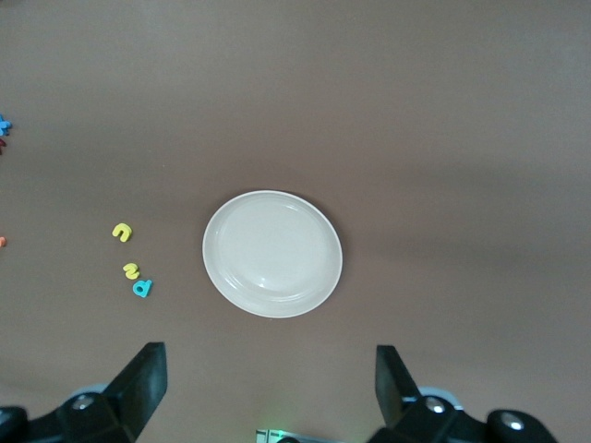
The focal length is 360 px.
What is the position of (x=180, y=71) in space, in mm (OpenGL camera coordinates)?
(-148, 191, -449)

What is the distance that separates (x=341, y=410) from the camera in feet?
2.04

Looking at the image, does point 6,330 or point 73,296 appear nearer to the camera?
point 73,296

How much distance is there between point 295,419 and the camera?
2.107 feet

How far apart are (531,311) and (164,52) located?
23.97 inches

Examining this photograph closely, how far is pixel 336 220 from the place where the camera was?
1.621 feet

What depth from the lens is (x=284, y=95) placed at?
0.44m

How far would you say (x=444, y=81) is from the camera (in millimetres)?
417

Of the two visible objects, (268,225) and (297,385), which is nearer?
(268,225)

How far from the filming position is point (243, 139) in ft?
1.54

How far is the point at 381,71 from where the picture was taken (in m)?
0.42

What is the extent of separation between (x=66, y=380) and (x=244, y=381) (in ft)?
1.17

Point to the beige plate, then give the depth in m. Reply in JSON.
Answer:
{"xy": [272, 254], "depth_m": 0.520}

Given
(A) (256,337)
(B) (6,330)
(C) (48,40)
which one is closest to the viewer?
(C) (48,40)

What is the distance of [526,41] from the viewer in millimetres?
393

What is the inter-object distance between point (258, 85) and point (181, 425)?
64.1 cm

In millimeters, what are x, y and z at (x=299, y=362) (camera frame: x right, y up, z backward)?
(3, -232, -593)

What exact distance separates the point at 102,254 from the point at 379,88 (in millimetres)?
478
